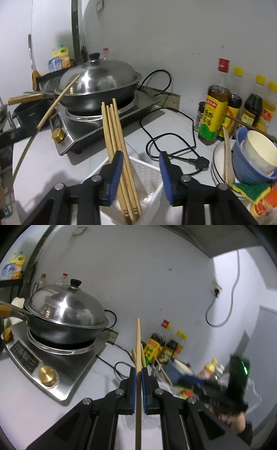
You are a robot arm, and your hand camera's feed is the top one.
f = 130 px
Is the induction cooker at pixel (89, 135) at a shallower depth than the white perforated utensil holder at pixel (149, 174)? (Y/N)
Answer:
N
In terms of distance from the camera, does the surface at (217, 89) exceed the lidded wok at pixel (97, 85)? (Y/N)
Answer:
N
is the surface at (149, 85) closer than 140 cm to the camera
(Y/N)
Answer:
Y
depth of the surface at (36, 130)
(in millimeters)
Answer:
It's 130 mm away.
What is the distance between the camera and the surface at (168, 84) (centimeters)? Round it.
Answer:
Roughly 54 cm from the viewpoint.
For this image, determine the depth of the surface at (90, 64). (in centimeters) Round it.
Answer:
Its depth is about 38 cm.
